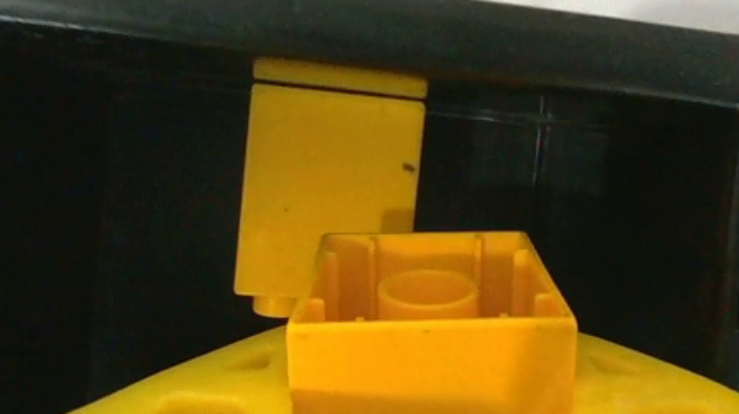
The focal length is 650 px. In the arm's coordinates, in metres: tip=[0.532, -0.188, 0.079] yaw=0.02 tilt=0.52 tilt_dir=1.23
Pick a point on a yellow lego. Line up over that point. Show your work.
Yellow lego: pixel (428, 403)
Going straight down, the gripper lands at: (432, 369)
Offset right in the picture: about -0.006 m
Offset up in the picture: about 0.005 m (as if seen from straight overhead; perspective puts the point's pixel below the landing spot)
Picture right, in the arm's axes = (cos(yaw), sin(yaw)) = (cos(0.02), sin(0.02)) = (1.000, 0.020)
Picture up, in the arm's axes = (-sin(yaw), cos(yaw)) = (-0.020, 1.000)
Move = offset right * picture right + offset up * picture up = -0.006 * (1.000, 0.020) + 0.005 * (-0.020, 1.000) = (-0.006, 0.005) m
Goal = tip + move = (0.532, -0.188) + (-0.006, 0.005) = (0.526, -0.183) m
Distance to move = sqrt((-0.006)^2 + 0.005^2) = 0.008 m
Lined up before moving (within 0.02 m)? 0.008 < 0.02, so yes
